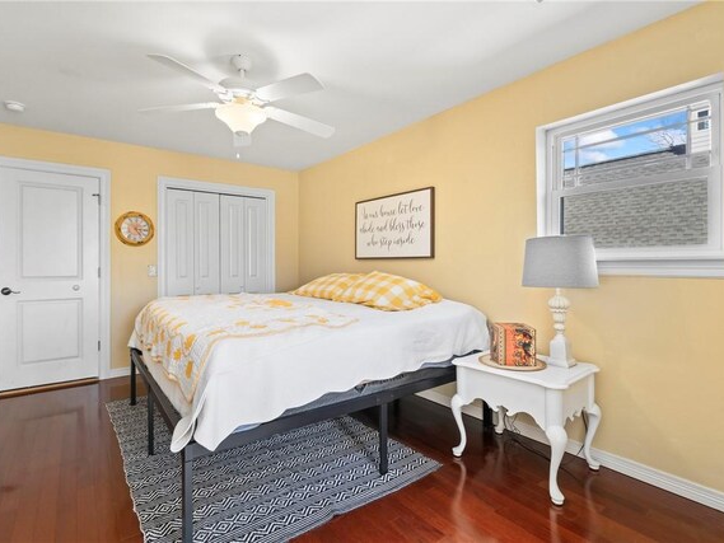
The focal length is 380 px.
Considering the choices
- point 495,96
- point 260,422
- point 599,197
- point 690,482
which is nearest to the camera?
point 260,422

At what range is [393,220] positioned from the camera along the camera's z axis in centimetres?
352

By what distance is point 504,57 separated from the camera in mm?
2256

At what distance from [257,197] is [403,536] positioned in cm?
393

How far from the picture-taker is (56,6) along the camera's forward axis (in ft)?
5.69

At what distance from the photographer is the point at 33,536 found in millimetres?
1532

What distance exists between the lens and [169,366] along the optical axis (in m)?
1.84

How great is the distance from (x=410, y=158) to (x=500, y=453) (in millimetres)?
2390

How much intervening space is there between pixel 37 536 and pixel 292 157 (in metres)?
3.70

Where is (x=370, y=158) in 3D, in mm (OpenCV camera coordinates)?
(85, -1139, 3785)

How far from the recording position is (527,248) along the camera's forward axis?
2.12 metres

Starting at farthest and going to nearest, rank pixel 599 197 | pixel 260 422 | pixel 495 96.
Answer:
pixel 495 96 > pixel 599 197 > pixel 260 422

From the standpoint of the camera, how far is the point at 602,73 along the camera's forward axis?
7.09 ft

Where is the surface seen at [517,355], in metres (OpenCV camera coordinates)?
(0.84, 0.46, 2.08)

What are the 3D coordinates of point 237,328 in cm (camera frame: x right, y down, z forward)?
(-60, 27, 179)

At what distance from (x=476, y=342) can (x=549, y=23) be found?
1.88m

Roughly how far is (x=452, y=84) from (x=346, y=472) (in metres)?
2.53

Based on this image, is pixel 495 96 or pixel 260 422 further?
pixel 495 96

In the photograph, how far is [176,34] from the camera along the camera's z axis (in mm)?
1937

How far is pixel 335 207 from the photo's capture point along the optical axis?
4301 mm

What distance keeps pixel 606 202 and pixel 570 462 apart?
1507 mm

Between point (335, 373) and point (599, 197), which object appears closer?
point (335, 373)
